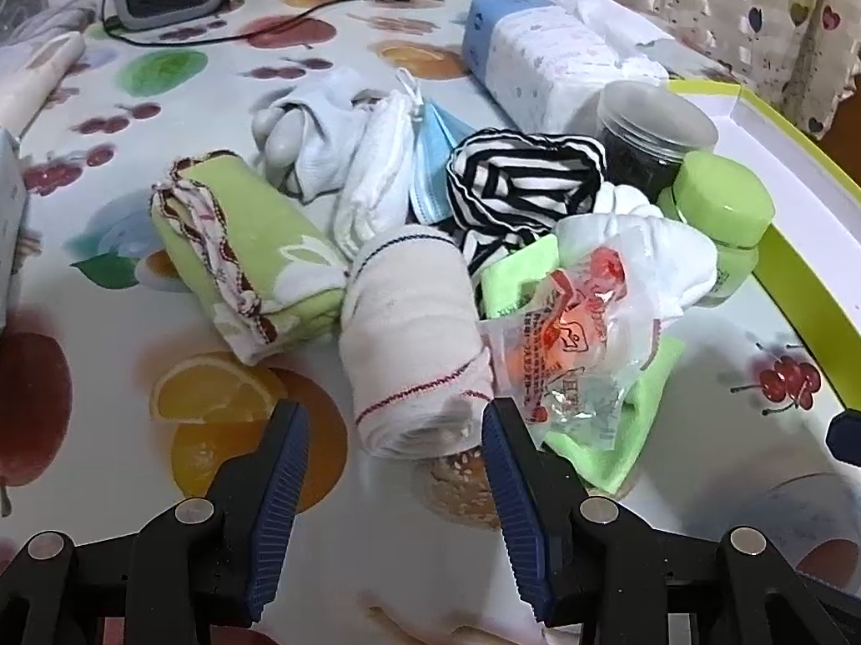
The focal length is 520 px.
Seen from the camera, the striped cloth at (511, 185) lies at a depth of 8 inches.
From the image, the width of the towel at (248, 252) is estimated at 2 inches.
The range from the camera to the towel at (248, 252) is 7 inches.
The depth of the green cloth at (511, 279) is 7 inches.
